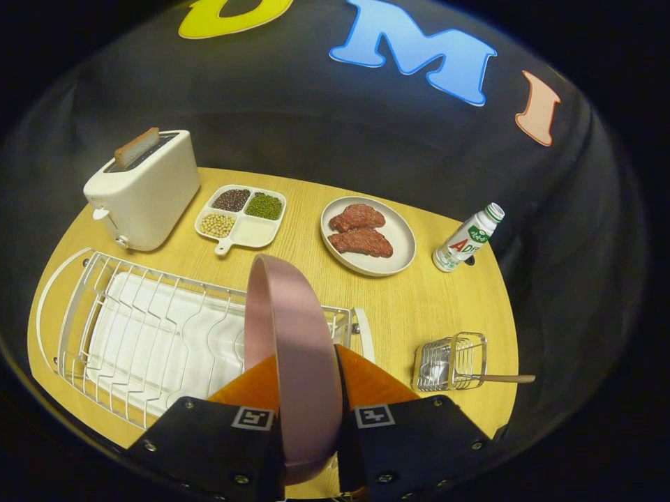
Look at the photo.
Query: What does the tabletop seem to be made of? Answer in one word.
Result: Wood
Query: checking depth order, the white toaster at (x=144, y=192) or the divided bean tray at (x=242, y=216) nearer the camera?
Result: The white toaster.
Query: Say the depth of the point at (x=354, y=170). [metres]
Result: Roughly 0.520 m.
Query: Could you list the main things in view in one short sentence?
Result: A toaster with bread, a divided dish of beans, a plate of meat, a bottle, a wire basket, a dish rack and a pink dish in a gripper are in view.
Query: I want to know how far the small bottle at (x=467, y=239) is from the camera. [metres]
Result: Roughly 0.369 m.
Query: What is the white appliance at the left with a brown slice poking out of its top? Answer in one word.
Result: Toaster
